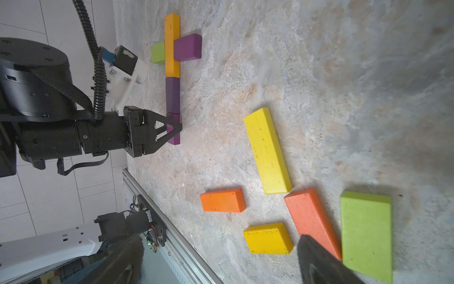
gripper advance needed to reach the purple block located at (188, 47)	23 centimetres
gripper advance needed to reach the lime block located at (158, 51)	31 centimetres
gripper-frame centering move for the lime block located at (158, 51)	left by 13 centimetres and up by 11 centimetres
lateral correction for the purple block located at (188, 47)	left
